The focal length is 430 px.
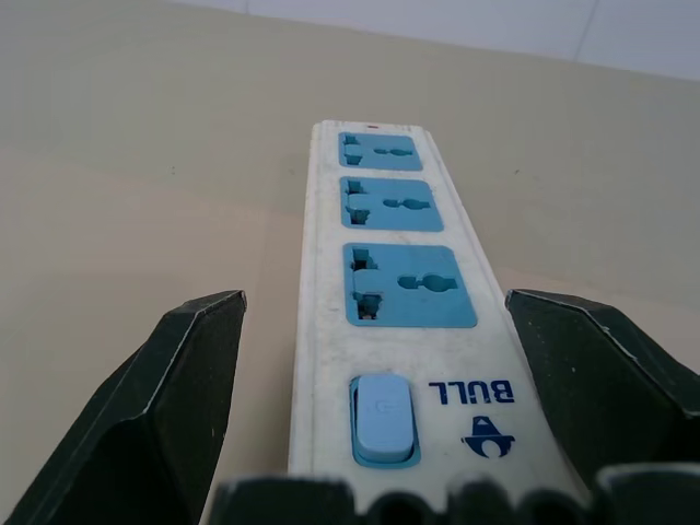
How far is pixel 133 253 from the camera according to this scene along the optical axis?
0.166 metres

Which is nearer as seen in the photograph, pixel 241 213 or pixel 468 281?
pixel 468 281

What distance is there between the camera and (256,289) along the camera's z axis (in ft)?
0.520

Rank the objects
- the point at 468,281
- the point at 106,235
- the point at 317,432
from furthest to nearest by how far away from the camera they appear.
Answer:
the point at 106,235, the point at 468,281, the point at 317,432

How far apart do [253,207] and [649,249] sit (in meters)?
0.182

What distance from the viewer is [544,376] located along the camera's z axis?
90 millimetres

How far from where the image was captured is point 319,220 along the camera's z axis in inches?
5.28

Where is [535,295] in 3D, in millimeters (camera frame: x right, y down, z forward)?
(42, 8, 96)

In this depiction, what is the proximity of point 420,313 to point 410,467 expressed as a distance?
3.8 cm

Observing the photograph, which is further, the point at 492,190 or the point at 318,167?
the point at 492,190

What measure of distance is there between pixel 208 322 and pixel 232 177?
14.3 cm

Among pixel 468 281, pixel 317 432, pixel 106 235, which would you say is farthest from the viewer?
pixel 106 235

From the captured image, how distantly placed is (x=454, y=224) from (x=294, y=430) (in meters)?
0.087

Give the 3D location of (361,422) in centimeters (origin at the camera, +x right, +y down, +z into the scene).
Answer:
(0.3, 3.0, 8.2)

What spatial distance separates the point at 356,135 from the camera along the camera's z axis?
18.1 cm

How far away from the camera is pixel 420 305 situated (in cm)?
10.9

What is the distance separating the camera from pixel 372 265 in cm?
12.2

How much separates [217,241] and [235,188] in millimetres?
38

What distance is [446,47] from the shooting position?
0.424 metres

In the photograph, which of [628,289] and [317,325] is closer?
[317,325]

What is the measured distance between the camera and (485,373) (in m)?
0.093

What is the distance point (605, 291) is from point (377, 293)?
0.381ft

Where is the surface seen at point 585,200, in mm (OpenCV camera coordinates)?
(126, -32, 224)
